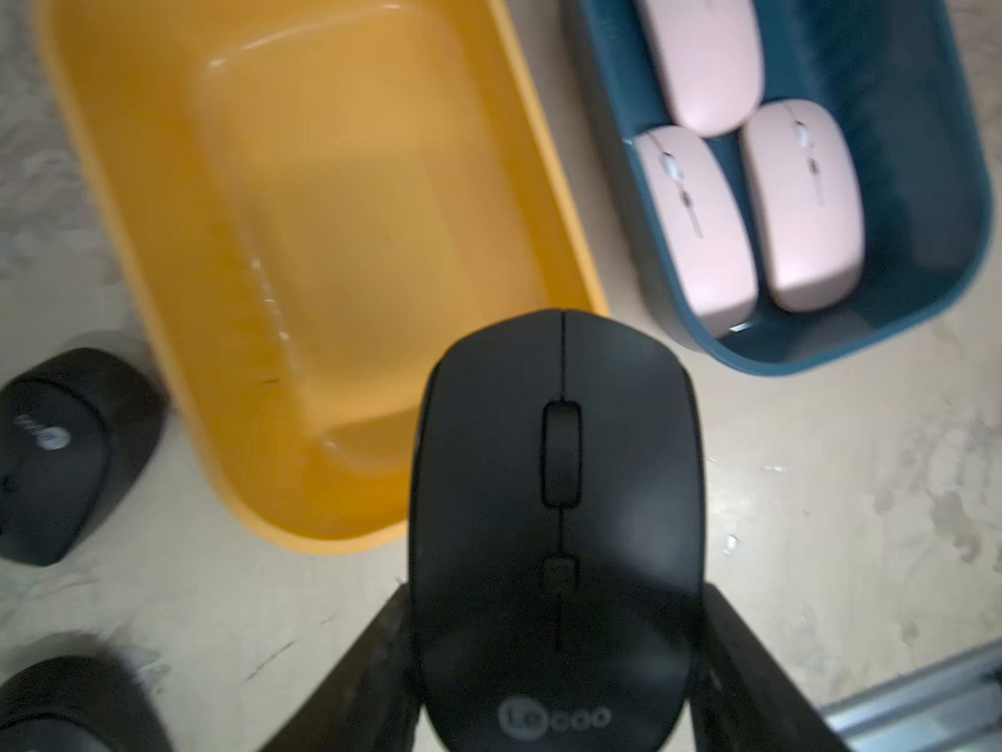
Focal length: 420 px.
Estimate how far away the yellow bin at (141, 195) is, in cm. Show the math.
Actual size ≈ 15.8 cm
Edge pixels: (136, 298), (555, 152)
Apparent size = sqrt((555 - 136)^2 + (298 - 152)^2) = 444 px
Depth = focal length * actual size / apparent size = 420 * 15.8 / 444 = 14.9 cm
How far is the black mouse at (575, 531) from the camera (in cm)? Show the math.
Actual size ≈ 5.2 cm
Edge pixels: (410, 531), (704, 531)
Apparent size = 704 - 410 = 294 px
Depth = focal length * actual size / apparent size = 420 * 5.2 / 294 = 7.4 cm
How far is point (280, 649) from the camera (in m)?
0.21
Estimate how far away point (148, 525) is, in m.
0.21
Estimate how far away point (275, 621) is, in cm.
21.5
